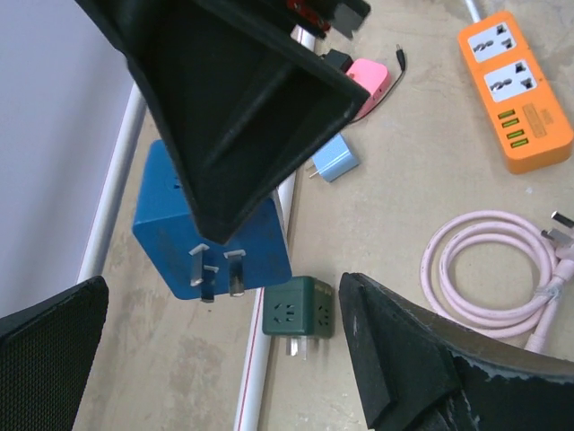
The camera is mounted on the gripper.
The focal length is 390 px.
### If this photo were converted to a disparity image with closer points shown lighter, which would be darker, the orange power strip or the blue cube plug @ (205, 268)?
the orange power strip

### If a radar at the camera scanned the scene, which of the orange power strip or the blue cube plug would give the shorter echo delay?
the blue cube plug

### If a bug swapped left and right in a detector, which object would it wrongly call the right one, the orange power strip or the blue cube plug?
the blue cube plug

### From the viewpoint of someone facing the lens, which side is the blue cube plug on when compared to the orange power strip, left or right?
right

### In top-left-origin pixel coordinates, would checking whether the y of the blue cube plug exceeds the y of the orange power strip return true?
yes

